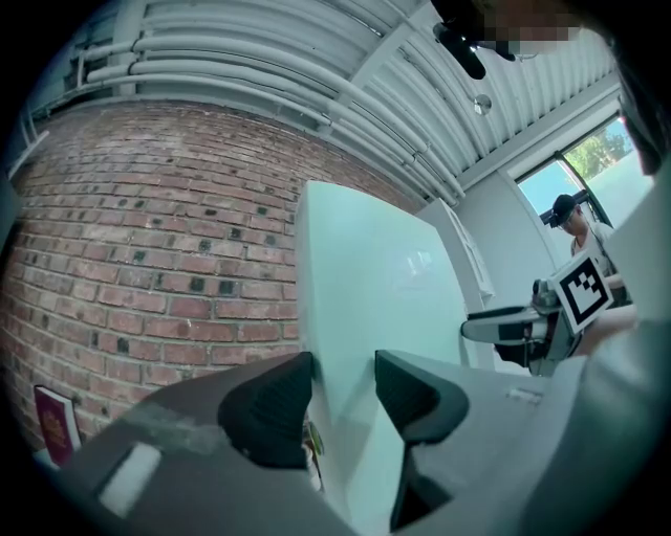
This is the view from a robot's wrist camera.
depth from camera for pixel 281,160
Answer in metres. Roughly 0.667 metres.
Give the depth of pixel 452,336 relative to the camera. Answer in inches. I'd say 5.5 inches.
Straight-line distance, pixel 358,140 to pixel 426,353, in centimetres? Somewhere around 142.8 centimetres.
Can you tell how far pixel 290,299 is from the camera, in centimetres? It's roughly 45.7 centimetres from the lens.
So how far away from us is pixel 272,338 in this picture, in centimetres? The depth is 38.4 centimetres.
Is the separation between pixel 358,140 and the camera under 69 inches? yep
